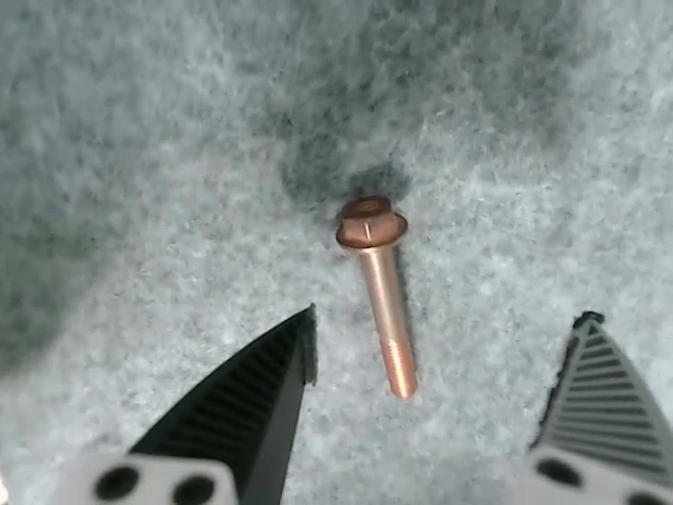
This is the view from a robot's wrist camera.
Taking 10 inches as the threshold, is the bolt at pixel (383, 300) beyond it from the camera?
Nope
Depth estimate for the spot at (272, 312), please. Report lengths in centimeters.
14.5 centimeters
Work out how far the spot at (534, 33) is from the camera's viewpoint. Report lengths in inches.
5.2 inches
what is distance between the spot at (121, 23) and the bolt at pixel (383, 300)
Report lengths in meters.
0.097 meters
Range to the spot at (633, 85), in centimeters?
14.6 centimeters
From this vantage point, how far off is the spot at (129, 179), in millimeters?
120 millimeters
